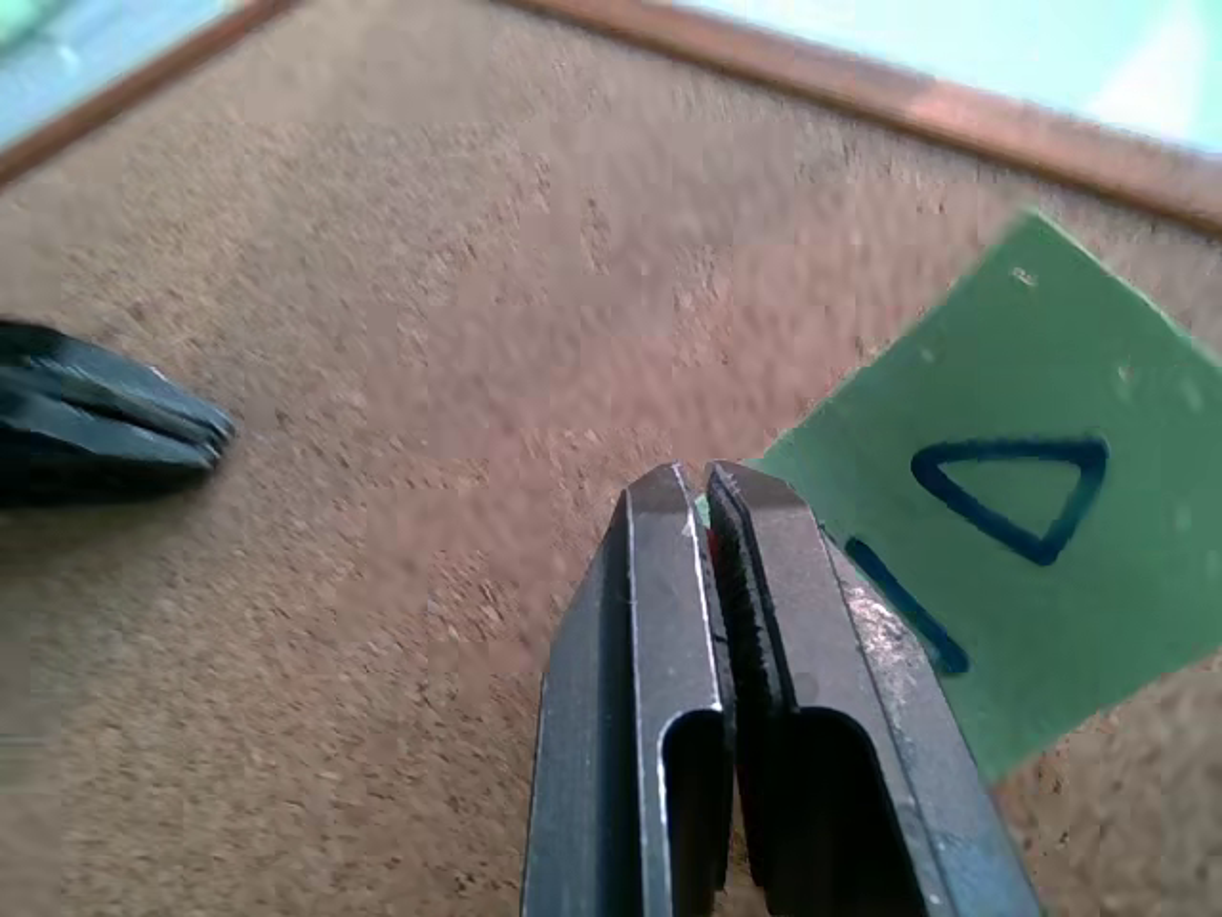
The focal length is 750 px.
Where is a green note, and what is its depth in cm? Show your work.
Pixel: (993, 497)
Endpoints: (918, 323), (1175, 670)
Size in pixels = √((1175 − 918)² + (670 − 323)²) = 432 px
True size ≈ 5.2 cm
Depth = focal length × true size / size in pixels = 750 × 5.2 / 432 = 9.0 cm
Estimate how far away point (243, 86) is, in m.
0.237
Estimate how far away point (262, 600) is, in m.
0.132
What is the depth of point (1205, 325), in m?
0.129
